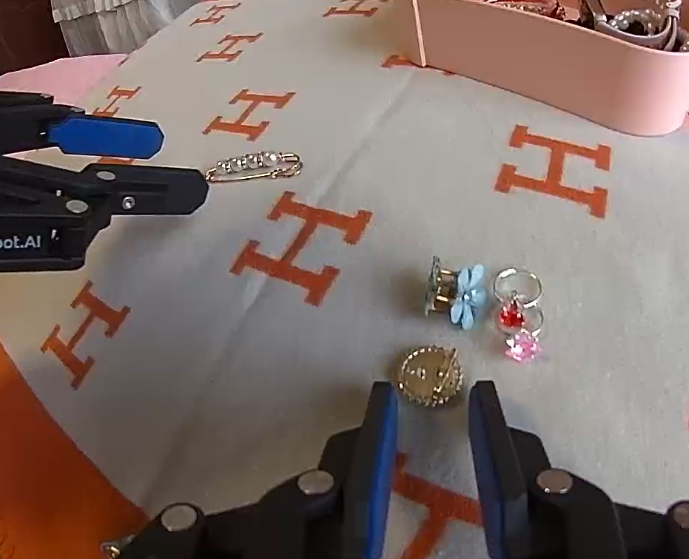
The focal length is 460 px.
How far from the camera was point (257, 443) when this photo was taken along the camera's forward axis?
13.8 cm

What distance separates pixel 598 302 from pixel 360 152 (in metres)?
0.123

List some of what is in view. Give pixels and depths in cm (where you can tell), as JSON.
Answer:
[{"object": "blue flower ring", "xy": [460, 297]}, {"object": "pink box", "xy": [564, 63], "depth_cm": 16.8}, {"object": "round gold brooch", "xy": [428, 375], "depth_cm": 13.3}, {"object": "red-stone ring", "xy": [512, 303]}, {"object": "pin", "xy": [256, 164], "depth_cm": 21.7}, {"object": "pink-stone ring", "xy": [522, 344]}]

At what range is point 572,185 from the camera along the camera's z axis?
161mm

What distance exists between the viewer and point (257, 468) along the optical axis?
13.3cm

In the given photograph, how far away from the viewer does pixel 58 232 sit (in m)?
0.114

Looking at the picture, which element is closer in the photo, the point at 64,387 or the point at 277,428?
the point at 277,428

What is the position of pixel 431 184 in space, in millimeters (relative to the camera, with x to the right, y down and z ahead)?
(35, -39, 179)

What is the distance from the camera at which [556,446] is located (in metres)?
0.112

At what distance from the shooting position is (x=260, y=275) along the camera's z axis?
17.6 cm

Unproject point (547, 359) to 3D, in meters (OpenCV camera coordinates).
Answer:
(0.061, 0.025, 0.126)

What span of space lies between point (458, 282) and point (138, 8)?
1.734m

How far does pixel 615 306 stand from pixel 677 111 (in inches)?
4.29

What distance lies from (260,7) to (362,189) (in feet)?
0.970

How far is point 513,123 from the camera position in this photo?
0.623 feet

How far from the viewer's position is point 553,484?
0.071 metres

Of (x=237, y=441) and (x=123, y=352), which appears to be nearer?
(x=237, y=441)

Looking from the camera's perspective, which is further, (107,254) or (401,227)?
(107,254)
